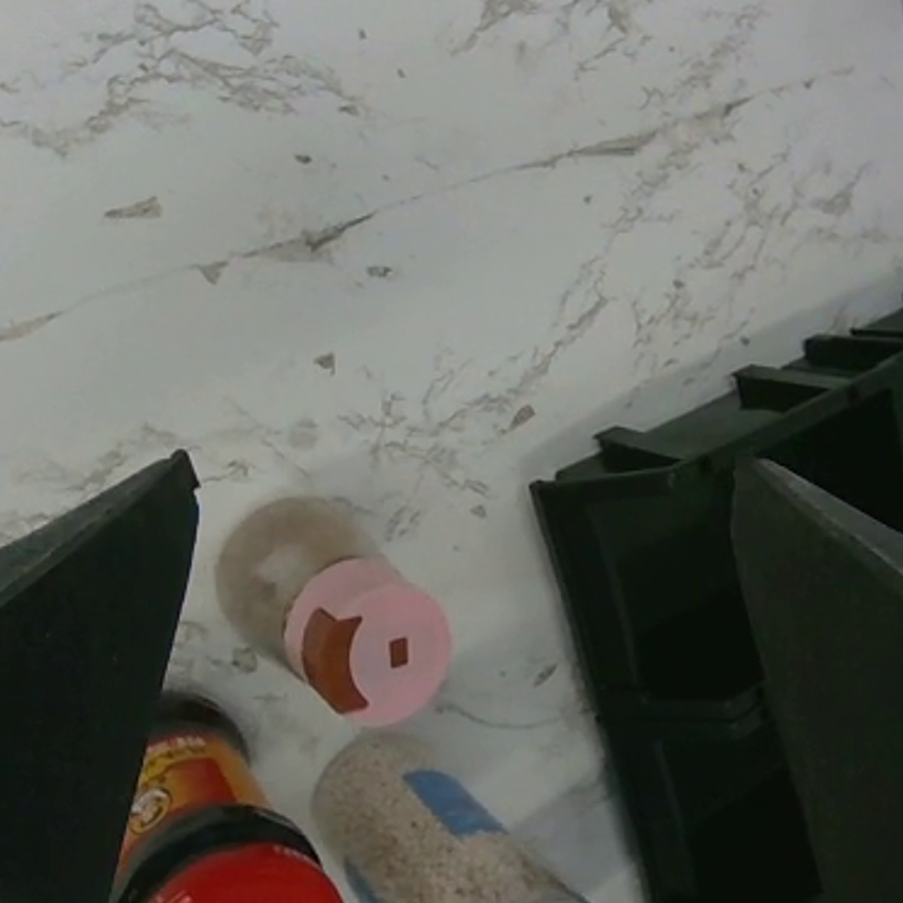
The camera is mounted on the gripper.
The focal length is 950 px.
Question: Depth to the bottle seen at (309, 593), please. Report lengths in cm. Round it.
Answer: The camera is 32 cm from the bottle seen at (309, 593).

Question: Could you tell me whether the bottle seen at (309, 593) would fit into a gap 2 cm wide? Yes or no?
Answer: No

